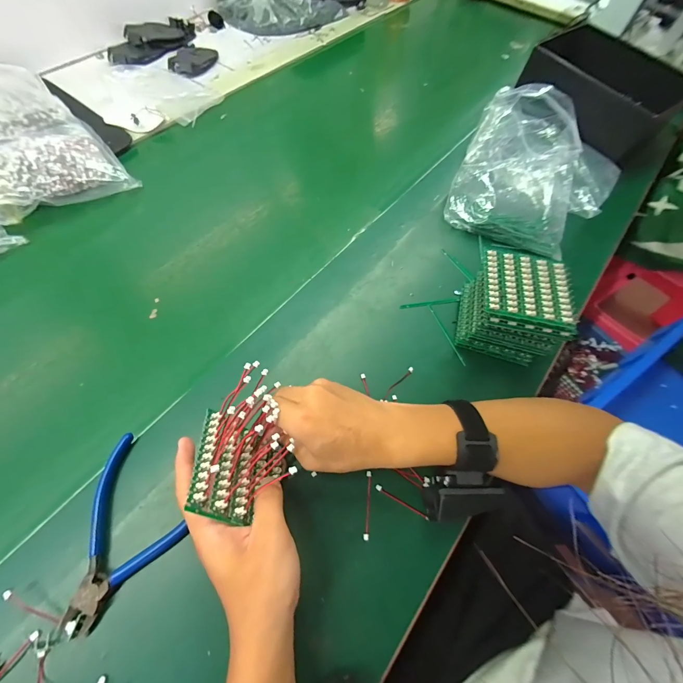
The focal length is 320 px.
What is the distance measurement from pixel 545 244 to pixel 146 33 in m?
0.86

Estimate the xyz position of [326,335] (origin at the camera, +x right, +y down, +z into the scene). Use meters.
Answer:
(-0.018, -0.007, 0.374)

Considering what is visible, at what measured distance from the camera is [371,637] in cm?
26.5

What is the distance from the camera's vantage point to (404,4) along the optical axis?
81.4cm

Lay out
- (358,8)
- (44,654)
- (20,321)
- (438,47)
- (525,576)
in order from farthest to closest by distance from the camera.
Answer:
(438,47)
(358,8)
(20,321)
(525,576)
(44,654)

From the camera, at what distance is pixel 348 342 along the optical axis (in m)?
0.37

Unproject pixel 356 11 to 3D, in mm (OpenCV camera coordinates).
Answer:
(36, -802, 779)

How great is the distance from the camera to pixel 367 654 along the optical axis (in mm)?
260

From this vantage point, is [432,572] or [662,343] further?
[662,343]

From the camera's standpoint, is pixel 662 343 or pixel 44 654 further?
pixel 662 343

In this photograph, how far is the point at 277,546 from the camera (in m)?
0.22

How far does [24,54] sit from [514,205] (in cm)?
97.9

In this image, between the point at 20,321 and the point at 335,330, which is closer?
the point at 335,330

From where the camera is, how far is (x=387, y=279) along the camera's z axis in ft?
1.38

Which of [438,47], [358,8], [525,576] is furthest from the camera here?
[438,47]

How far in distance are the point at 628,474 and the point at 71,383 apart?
2.437 ft

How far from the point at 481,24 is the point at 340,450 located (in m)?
1.40

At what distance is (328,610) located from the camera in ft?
0.89

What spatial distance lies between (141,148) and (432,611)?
0.84 m

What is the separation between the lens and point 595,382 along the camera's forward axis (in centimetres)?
77.6

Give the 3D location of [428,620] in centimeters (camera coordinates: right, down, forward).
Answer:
(11.8, 38.0, 43.7)

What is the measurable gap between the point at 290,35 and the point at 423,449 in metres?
0.91

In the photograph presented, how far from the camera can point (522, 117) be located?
1.576 feet
